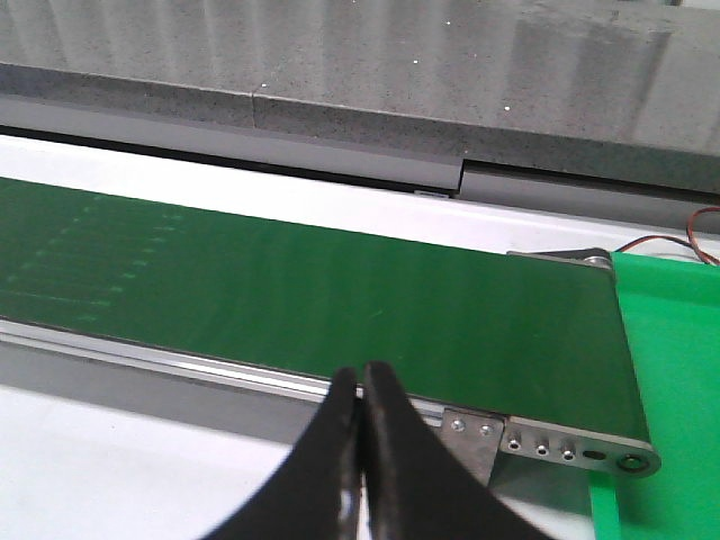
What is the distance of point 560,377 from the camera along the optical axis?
329mm

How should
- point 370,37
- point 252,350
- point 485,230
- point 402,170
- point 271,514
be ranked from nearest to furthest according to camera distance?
point 271,514 < point 252,350 < point 485,230 < point 402,170 < point 370,37

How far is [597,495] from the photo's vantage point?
31.2 cm

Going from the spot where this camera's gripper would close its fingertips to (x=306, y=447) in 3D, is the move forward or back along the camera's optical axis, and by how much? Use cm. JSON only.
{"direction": "back", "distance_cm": 3.5}

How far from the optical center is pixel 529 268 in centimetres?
40.8

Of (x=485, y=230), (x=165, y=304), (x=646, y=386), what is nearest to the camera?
(x=165, y=304)

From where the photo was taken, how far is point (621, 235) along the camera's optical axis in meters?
0.57

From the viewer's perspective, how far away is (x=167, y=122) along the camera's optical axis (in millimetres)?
620

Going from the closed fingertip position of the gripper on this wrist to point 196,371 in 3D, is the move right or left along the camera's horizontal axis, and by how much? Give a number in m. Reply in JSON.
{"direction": "left", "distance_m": 0.100}

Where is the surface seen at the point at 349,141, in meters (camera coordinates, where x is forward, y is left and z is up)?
(0.579, 0.008, 0.121)

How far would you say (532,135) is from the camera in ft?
1.76

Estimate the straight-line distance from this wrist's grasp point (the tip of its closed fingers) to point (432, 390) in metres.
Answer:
0.21

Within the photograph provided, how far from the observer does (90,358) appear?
13.85 inches

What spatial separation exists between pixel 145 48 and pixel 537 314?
55.8 cm

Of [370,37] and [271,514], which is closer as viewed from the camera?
[271,514]

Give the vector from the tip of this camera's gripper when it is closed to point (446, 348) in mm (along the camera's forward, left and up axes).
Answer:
(228, -53, -25)

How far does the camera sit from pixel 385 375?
108mm

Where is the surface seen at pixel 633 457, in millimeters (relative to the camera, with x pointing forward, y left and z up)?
(297, -147, -106)

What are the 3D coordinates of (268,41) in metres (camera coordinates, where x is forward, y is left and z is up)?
(0.711, 0.112, 0.275)

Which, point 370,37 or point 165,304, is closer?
point 165,304

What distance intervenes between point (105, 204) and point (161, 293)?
0.12 metres

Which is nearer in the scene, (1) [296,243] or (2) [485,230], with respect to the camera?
(1) [296,243]

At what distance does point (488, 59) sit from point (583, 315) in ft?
1.44

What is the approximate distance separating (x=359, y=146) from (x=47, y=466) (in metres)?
0.40

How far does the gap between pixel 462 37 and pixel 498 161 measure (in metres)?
0.29

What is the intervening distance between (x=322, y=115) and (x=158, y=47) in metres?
0.25

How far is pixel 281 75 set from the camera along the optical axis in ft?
2.03
